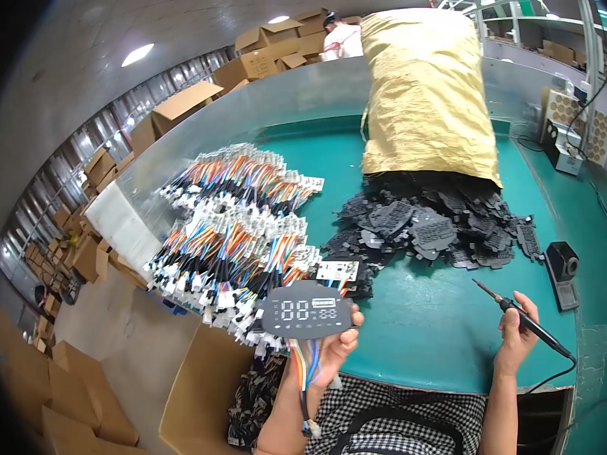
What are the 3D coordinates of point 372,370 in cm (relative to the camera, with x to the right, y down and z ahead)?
(11.1, 24.1, 32.7)

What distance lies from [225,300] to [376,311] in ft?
0.950

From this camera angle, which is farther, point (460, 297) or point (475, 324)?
point (460, 297)

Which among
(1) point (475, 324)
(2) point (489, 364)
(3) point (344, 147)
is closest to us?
(2) point (489, 364)

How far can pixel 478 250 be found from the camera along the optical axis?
383 millimetres

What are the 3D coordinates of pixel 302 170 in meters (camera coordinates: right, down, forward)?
(-0.010, -0.301, 1.202)

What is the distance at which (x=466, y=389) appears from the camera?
23.6cm

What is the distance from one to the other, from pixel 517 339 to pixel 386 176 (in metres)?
0.480

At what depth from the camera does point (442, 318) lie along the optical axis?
1.113 ft

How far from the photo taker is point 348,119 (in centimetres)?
114.2

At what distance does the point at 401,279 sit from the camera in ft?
1.401

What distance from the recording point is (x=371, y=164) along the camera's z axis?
57.4 cm

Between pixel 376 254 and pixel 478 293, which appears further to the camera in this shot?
pixel 376 254

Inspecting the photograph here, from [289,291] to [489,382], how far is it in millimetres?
365

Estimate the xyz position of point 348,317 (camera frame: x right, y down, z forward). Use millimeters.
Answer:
(52, 108, 261)

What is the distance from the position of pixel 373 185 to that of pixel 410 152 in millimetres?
165

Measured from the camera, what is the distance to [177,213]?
85.0 centimetres

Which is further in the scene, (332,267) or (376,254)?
(376,254)

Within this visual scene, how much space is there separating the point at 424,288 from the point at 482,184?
0.355 metres

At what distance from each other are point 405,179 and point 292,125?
32.36 inches

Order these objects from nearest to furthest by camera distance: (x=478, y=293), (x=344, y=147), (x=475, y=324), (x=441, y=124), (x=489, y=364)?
(x=489, y=364) < (x=475, y=324) < (x=478, y=293) < (x=441, y=124) < (x=344, y=147)

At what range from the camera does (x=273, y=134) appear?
1178 millimetres

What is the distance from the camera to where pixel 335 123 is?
1143 mm
